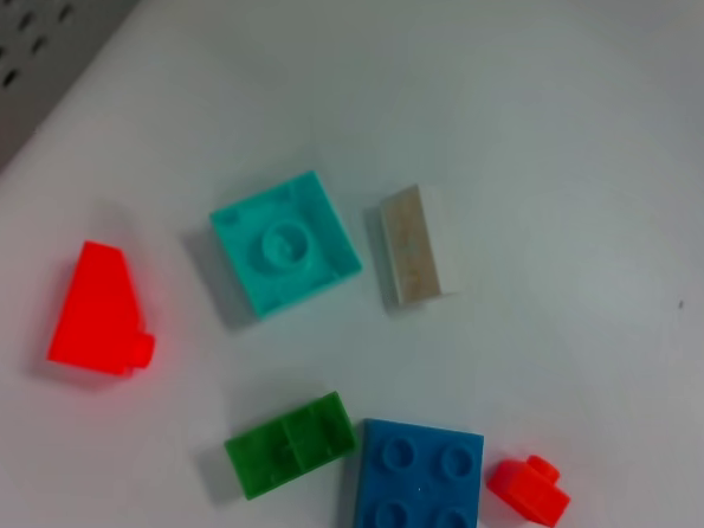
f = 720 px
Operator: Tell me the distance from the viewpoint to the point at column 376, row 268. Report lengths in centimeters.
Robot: About 20.8 cm
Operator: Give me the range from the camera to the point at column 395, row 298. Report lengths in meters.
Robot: About 0.207 m
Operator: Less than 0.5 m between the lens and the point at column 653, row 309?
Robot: Yes
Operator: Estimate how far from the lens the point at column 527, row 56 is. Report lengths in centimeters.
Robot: About 22.7 cm
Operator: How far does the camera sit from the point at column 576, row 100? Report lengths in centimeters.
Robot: About 22.6 cm
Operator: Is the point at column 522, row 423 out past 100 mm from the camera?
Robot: Yes
